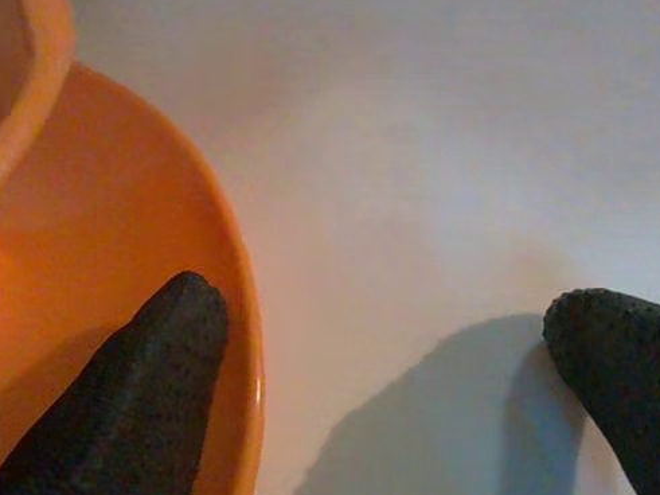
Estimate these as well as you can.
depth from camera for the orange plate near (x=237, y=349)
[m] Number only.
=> 0.092
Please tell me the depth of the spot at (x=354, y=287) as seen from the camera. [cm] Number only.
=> 12.1
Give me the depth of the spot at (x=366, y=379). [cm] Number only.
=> 10.7
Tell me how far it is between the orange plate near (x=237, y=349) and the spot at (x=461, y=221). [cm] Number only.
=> 6.5
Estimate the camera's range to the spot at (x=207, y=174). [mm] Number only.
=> 113
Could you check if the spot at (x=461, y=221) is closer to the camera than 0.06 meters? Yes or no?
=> No
